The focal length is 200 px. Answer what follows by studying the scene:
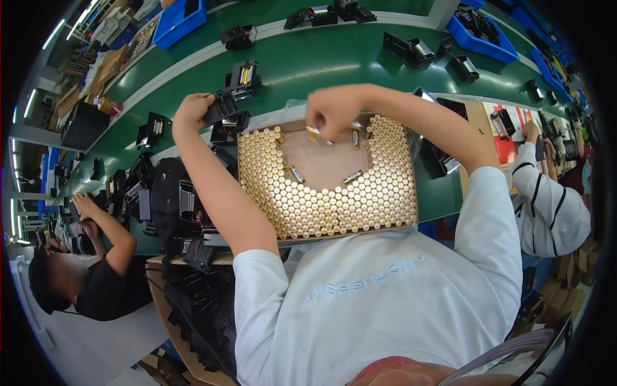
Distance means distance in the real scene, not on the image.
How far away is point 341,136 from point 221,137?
30.5cm

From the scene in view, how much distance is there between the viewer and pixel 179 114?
294mm

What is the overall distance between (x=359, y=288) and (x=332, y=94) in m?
0.298

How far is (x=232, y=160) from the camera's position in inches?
18.26

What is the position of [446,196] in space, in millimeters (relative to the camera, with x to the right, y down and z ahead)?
(359, -2, 409)

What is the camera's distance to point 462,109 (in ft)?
1.223

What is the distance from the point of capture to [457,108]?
1.238ft

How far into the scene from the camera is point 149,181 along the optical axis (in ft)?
1.597

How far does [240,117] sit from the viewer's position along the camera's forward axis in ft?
1.466

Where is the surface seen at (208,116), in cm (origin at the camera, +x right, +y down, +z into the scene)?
(-22.4, -18.8, 39.0)

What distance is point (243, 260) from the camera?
11.03 inches

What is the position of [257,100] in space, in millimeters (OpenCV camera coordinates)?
(-139, -284, 513)

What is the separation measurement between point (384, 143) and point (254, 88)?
0.364 m

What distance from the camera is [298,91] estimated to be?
1.640ft

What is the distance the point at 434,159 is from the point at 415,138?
68mm

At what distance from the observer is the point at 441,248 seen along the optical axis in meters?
0.248
